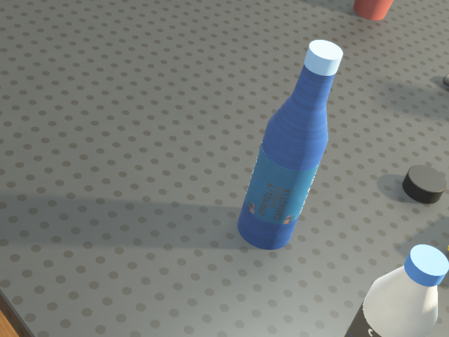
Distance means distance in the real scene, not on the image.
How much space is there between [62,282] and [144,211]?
126 millimetres

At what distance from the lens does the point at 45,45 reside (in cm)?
92.5

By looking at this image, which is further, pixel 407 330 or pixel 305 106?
pixel 305 106

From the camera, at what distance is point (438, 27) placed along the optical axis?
3.909 ft

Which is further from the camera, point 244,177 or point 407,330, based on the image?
point 244,177

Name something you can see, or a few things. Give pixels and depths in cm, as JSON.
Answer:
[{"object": "bottle", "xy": [290, 153], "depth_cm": 64.5}]

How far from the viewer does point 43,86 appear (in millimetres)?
861

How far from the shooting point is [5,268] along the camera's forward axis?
2.132 ft

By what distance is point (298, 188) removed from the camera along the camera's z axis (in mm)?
676

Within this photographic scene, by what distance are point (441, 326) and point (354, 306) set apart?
0.091m

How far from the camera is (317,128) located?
25.08 inches

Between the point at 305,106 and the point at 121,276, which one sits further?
the point at 121,276

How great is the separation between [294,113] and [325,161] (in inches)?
9.52

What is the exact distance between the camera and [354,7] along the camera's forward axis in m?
1.173

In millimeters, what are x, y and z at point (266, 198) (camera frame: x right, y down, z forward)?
(42, 29, 687)

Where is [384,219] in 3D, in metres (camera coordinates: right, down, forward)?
(0.185, 0.059, 0.804)

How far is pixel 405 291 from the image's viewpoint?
0.527 meters

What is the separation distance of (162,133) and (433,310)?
414 mm
